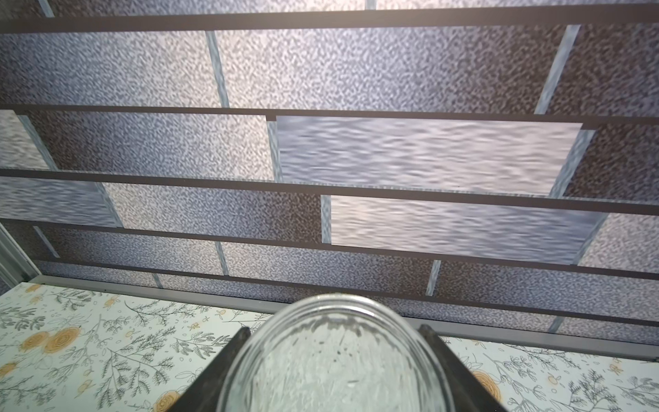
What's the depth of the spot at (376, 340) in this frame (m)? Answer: 0.080 metres
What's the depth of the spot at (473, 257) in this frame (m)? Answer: 0.340 metres
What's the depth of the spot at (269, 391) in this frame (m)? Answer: 0.065 metres
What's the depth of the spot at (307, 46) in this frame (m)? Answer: 0.246 metres
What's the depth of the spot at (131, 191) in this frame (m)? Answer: 0.362 metres
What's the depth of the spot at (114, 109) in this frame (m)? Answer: 0.302 metres
